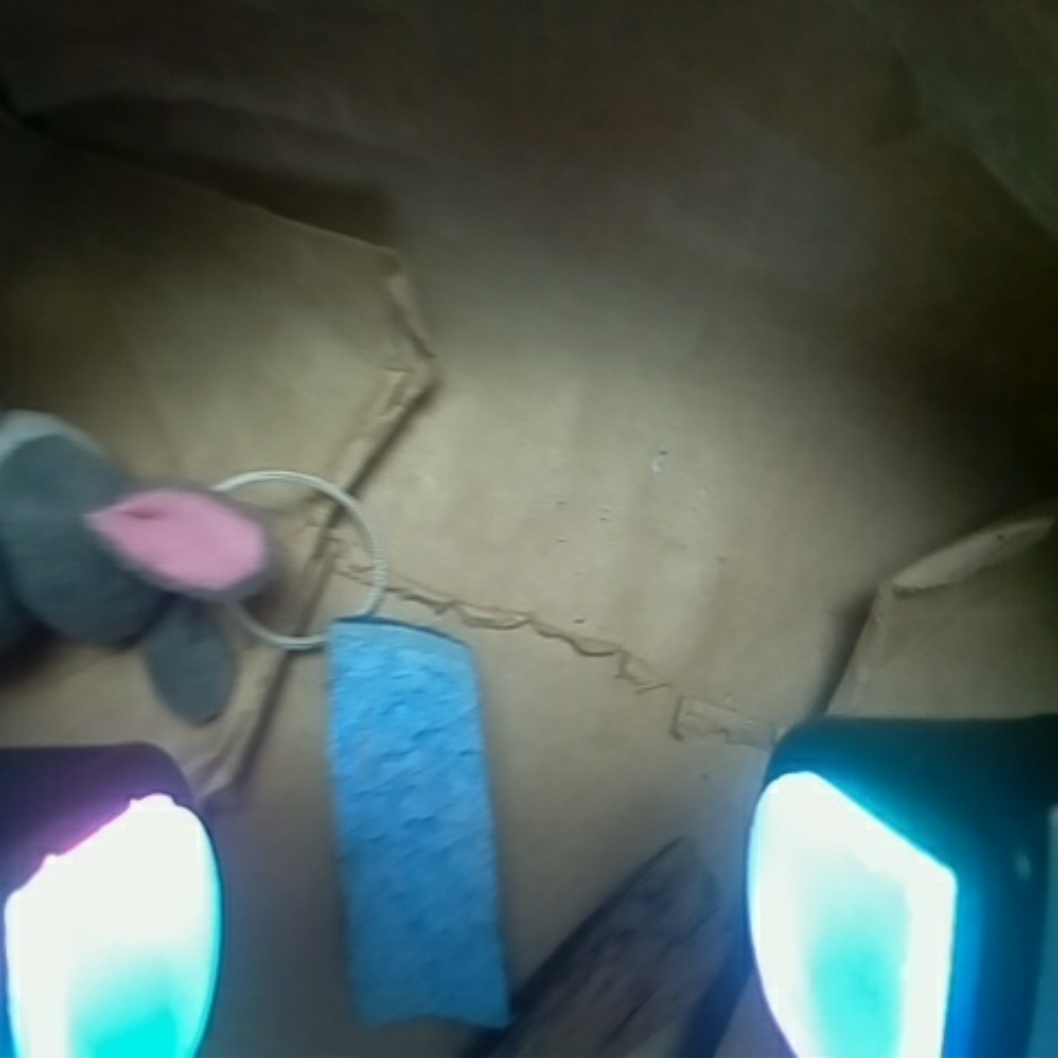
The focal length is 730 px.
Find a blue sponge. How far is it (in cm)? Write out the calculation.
Location: (415, 823)
Opposite edges: (336, 830), (492, 816)
Size in the image = √((492 - 336)² + (830 - 816)²) = 157 px
True size ≈ 2.5 cm
Depth = focal length · true size / size in the image = 730 · 2.5 / 157 = 11.6 cm
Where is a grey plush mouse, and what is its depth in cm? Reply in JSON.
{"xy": [18, 541], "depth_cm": 10.7}
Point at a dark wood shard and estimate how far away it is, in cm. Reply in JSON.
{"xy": [622, 970], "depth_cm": 12.7}
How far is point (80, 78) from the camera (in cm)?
12.5
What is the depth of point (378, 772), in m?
0.115
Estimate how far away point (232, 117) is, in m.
0.135
